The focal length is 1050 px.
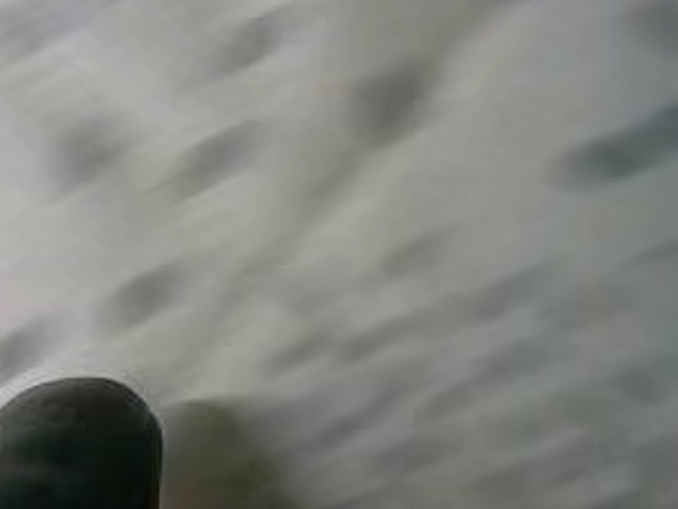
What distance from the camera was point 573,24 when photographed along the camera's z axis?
0.107 metres

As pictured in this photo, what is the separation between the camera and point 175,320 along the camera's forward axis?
0.107 metres

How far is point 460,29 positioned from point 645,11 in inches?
0.73

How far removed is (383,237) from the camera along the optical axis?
107 mm

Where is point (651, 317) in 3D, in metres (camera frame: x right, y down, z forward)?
(0.030, 0.006, 0.100)

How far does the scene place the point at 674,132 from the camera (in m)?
0.104

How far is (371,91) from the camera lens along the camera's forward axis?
0.108 meters

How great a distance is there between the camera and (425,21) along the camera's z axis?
10.8 cm

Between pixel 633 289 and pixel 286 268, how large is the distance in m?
0.034

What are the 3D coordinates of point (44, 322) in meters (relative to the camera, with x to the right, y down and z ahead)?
(-0.029, 0.007, 0.108)

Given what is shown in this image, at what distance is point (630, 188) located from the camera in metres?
0.103

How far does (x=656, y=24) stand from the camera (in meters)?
0.106

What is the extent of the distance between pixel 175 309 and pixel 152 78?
2.5 centimetres

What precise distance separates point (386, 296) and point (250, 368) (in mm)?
16

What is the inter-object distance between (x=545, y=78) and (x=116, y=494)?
0.058 meters

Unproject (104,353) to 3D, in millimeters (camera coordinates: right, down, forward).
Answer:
(-23, 10, 107)

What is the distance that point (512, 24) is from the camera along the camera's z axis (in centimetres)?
10.8
